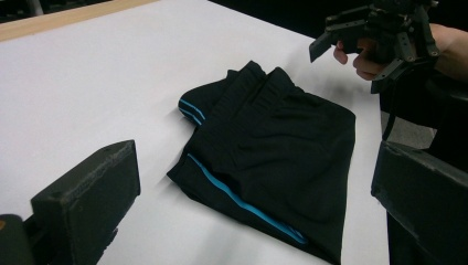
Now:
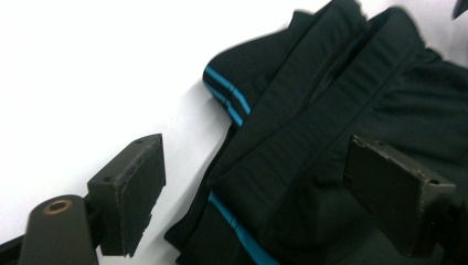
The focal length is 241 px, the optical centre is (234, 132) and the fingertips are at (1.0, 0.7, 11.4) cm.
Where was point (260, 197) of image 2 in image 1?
[213, 151]
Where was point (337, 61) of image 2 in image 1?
[251, 95]
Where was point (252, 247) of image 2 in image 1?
[208, 175]
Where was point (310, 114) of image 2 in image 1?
[237, 119]
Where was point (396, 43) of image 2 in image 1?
[279, 84]
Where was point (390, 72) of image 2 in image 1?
[277, 98]
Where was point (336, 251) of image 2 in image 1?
[250, 174]
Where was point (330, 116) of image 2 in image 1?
[248, 120]
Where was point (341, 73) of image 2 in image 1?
[254, 100]
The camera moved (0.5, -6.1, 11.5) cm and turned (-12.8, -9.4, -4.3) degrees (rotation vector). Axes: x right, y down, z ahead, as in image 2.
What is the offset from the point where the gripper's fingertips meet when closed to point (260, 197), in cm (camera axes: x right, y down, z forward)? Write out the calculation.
Match in image 1: (213, 151)
Lens distortion: small
With the camera's turn undone = (213, 151) rotated by (12.8, 9.4, 4.3) degrees = (253, 97)
Parallax in y = 97 − 197 = -100 px
Pixels from centre = 97 − 132 = -35 px
Depth = (focal length × move down − pixels from centre × move ahead) ÷ parallax = (241 × (-6.1) − (-35) × 11.5) ÷ (-100) = (-1470.1 − (-402.5)) ÷ (-100) = -1067.6 ÷ (-100) = 10.7 cm
Right of the camera = (x − centre x) × depth ÷ focal length = (260 − 234) × 10.7 ÷ 241 = 1.2 cm
Down from the camera = (y − centre y) × depth ÷ focal length = (197 − 132) × 10.7 ÷ 241 = 2.9 cm
Offset = (right, down, depth) − fingertips = (1.2, 2.9, 10.7) − (1.0, 0.7, 11.4) = (0.2, 2.2, -0.7) cm
Would the fingertips close on that exact spot? no
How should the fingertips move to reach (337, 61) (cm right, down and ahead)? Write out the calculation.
Match in image 1: (251, 95)
Lens distortion: small
With the camera's turn undone = (251, 95) rotated by (12.8, 9.4, 4.3) degrees = (299, 38)
Parallax in x = 299 − 337 = -38 px
Pixels from centre = 299 − 234 = 65 px
Depth = (focal length × move right − pixels from centre × move ahead) ÷ parallax = (241 × 0.5 − 65 × 11.5) ÷ (-38) = (120.5 − 747.5) ÷ (-38) = -627 ÷ (-38) = 16.5 cm
Right of the camera = (x − centre x) × depth ÷ focal length = (337 − 234) × 16.5 ÷ 241 = 7.1 cm
Down from the camera = (y − centre y) × depth ÷ focal length = (61 − 132) × 16.5 ÷ 241 = -4.9 cm
Offset = (right, down, depth) − fingertips = (7.1, -4.9, 16.5) − (1.0, 0.7, 11.4) = (6.1, -5.6, 5.1) cm
Would the fingertips close on that exact spot? no
